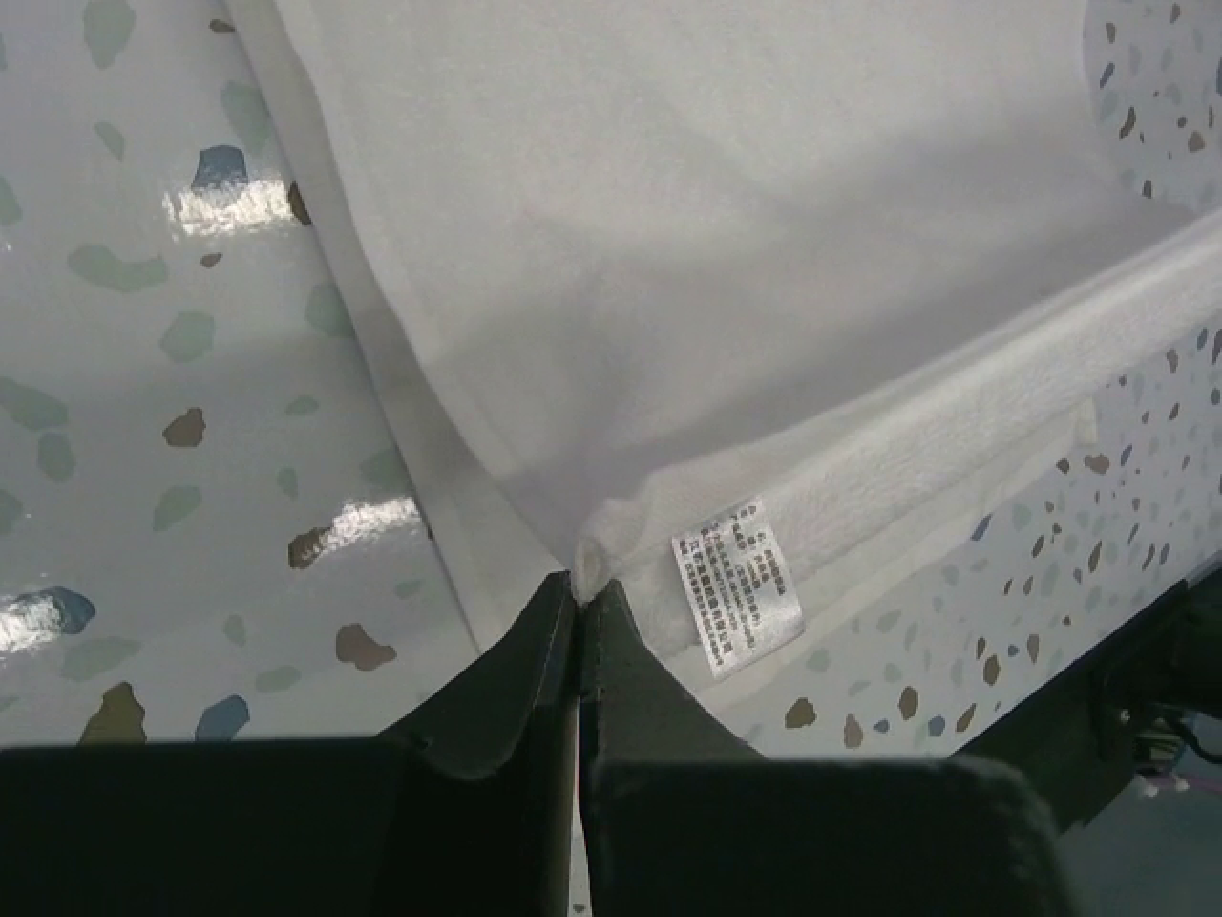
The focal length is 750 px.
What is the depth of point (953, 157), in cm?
32.1
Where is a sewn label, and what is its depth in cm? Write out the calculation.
Pixel: (739, 587)
Opposite edges: (710, 520), (764, 653)
Size in the image = sqrt((764 - 710)^2 + (653 - 520)^2) = 144 px
Physical size: about 3.0 cm
Depth = focal length * physical size / size in the image = 750 * 3.0 / 144 = 15.6 cm
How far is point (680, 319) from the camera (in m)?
0.251
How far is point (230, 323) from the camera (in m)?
0.190
